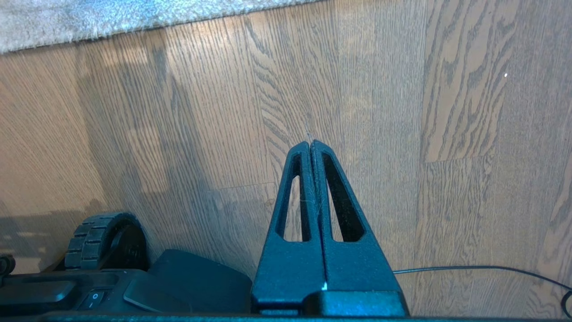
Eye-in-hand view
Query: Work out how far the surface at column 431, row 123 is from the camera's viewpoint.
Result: ~45.5 centimeters
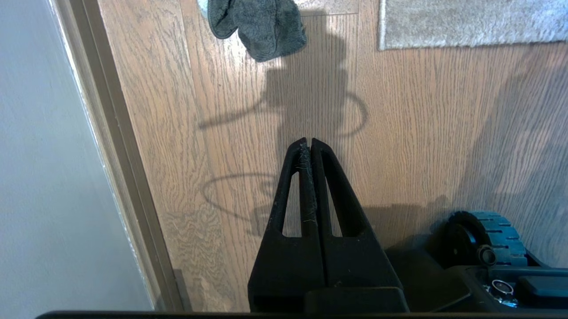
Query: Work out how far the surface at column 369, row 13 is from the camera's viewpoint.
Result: ~41.1 centimeters
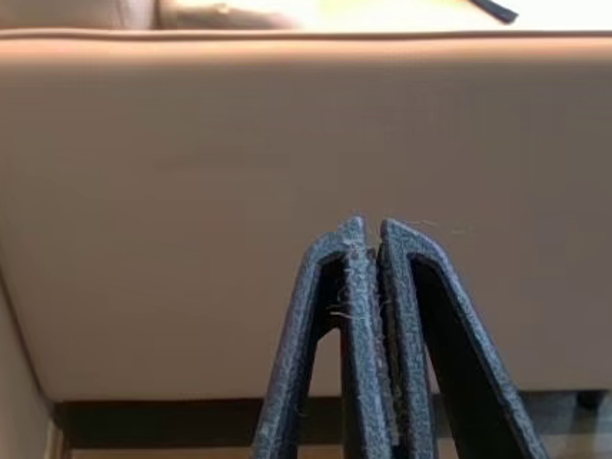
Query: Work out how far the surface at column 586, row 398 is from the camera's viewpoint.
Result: ~134.1 centimeters
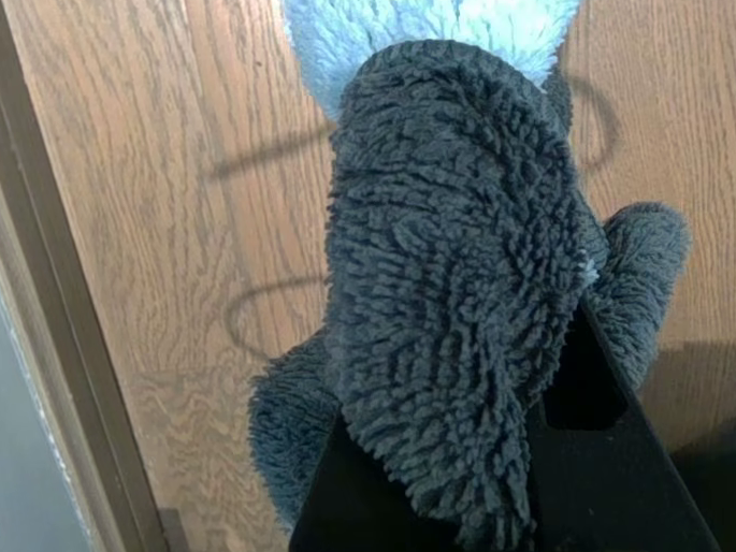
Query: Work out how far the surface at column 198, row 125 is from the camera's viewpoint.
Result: ~47.9 centimeters
